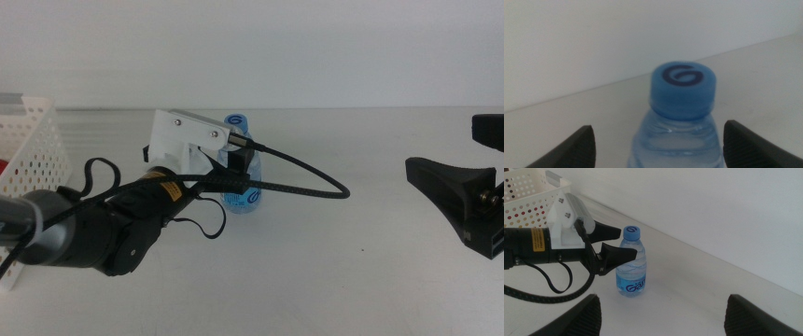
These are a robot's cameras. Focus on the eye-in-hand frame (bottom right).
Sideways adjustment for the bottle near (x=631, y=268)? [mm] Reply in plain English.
Relative to the jaws, the side-to-side position of the bottle near (x=631, y=268) is 51mm left.

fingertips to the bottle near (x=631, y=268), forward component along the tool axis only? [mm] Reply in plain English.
The forward distance from the fingertips along the gripper's pointing direction to the bottle near (x=631, y=268) is 280mm.

